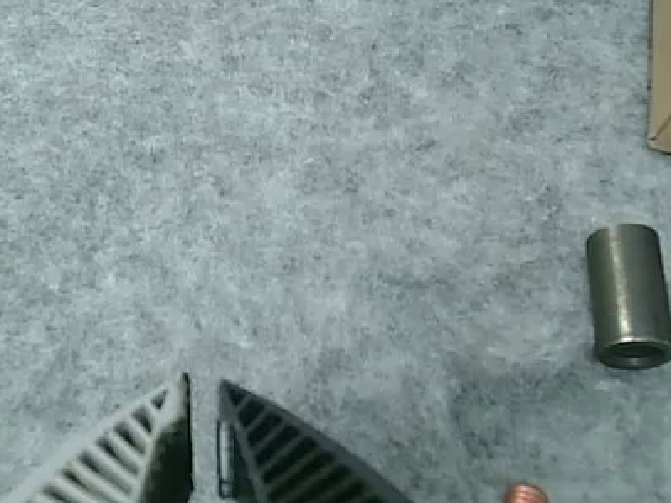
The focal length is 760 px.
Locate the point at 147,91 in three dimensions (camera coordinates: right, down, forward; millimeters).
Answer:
(-57, -49, 228)

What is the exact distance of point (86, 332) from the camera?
188 mm

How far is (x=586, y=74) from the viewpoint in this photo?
250 mm

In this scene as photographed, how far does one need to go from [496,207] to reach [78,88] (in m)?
0.13

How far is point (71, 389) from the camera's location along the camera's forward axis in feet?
0.59

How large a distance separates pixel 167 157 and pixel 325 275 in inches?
2.30

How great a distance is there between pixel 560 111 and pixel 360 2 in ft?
0.24

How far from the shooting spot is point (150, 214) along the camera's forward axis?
20.7 cm

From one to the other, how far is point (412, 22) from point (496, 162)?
0.06 meters

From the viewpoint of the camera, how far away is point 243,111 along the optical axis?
0.748 feet

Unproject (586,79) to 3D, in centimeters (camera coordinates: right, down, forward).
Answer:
(7.8, -5.4, 24.8)

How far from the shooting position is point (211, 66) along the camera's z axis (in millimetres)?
236

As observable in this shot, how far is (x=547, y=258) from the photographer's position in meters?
0.21

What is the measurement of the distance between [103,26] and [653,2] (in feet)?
0.59

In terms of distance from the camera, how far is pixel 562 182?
8.94 inches

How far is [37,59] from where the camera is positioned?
23.1 centimetres

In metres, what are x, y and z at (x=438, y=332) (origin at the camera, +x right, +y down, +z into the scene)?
(0.026, 0.021, 0.198)

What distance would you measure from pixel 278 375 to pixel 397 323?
34 millimetres
